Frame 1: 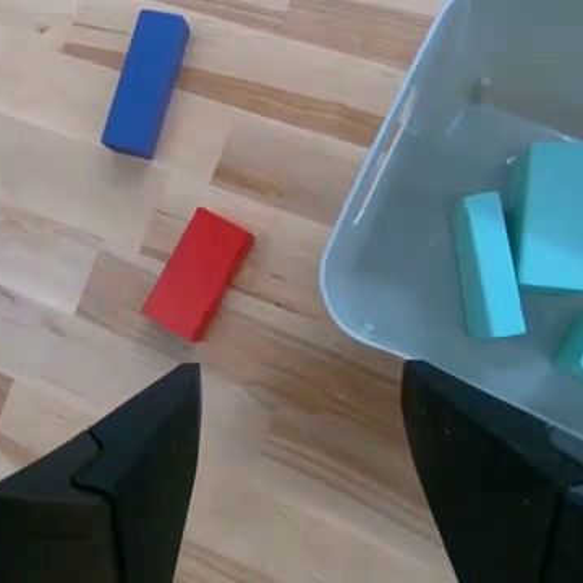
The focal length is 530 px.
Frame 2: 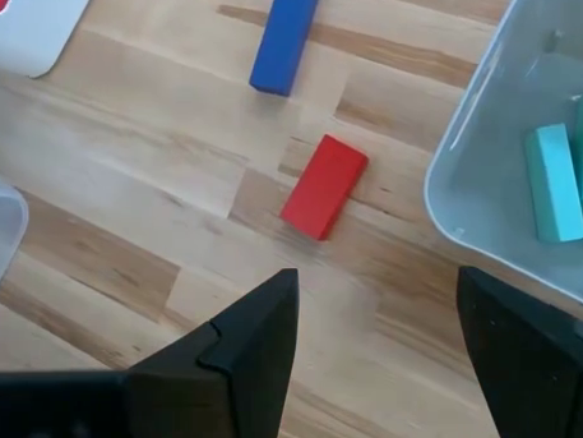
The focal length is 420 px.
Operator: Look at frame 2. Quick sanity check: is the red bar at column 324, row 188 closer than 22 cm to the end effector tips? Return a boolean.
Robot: True
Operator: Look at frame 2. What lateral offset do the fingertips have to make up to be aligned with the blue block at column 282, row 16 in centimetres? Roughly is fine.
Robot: 5 to the left
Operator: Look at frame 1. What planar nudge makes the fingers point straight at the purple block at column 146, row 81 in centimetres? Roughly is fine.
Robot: 7 to the left, then 6 up
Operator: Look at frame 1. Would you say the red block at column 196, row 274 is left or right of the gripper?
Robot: left
